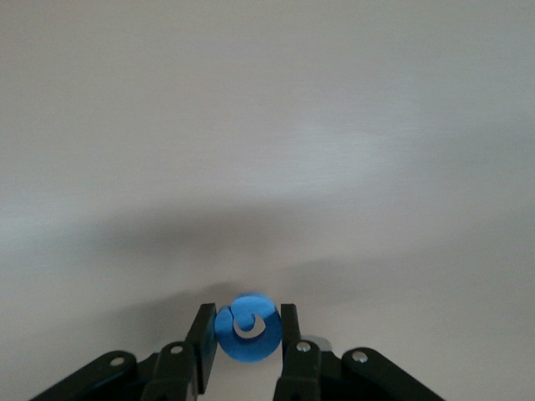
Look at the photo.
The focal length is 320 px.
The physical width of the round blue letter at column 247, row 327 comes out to 1.2 inches.
